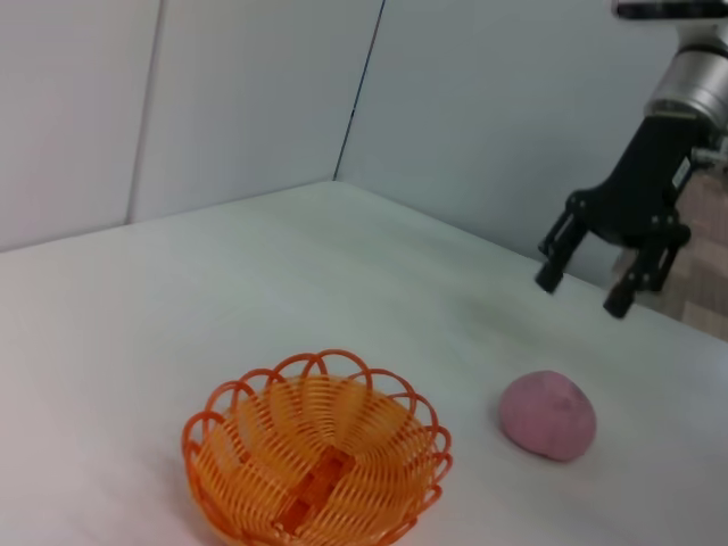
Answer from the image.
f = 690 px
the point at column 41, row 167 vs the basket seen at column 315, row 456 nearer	The basket seen at column 315, row 456
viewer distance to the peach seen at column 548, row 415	18 inches
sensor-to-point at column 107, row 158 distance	22 inches
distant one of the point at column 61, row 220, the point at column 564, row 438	The point at column 61, row 220
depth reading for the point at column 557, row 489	17 inches
